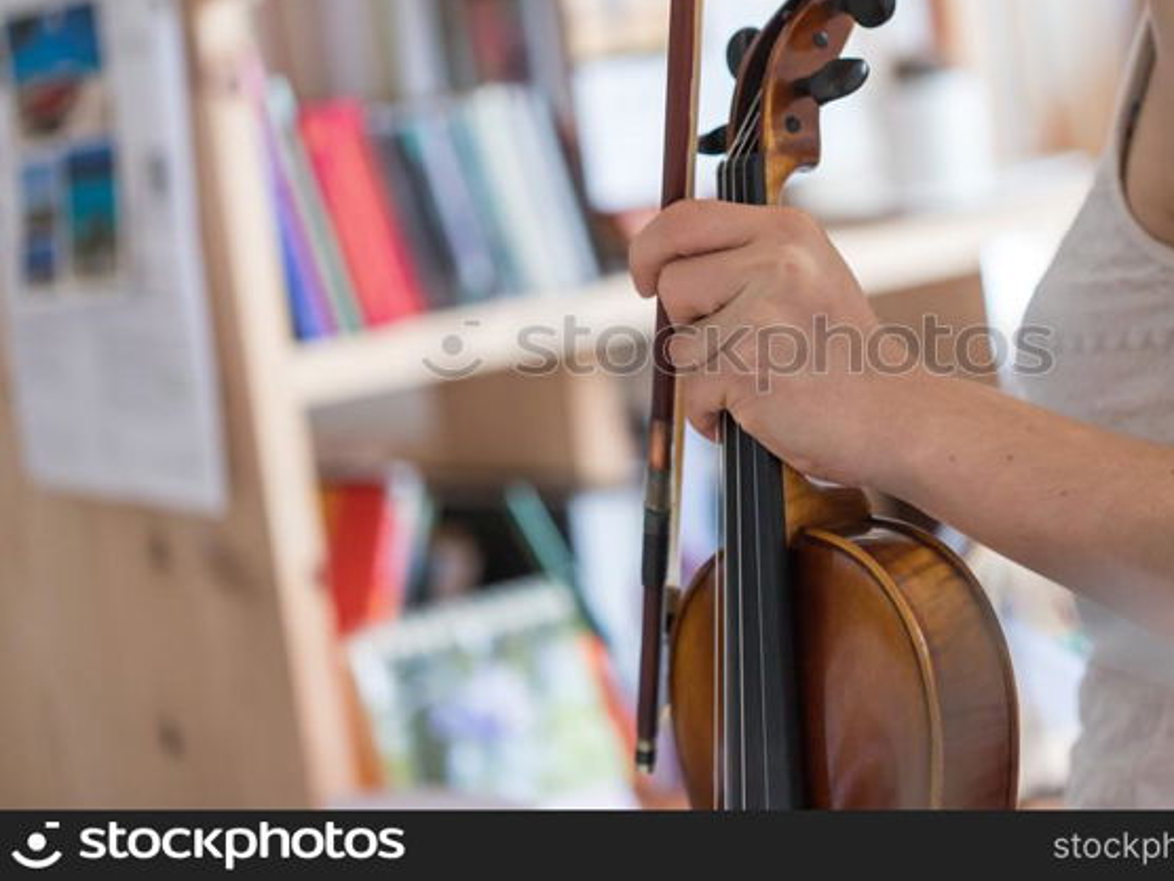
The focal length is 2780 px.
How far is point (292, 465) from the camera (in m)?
1.551
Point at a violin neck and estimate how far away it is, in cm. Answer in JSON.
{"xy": [756, 598], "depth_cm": 105.0}
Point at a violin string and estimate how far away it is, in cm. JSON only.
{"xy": [737, 531], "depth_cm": 105.4}
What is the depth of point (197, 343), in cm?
154.9
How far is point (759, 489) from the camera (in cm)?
104.2
